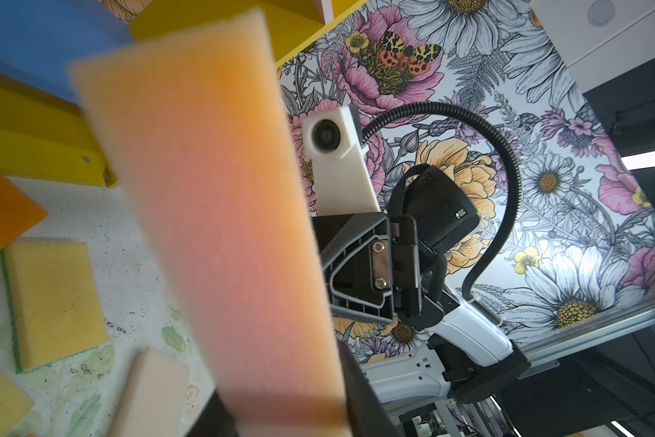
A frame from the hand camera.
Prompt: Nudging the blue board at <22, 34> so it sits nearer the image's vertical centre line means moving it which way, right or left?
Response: right

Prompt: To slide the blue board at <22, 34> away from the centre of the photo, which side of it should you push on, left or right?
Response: right

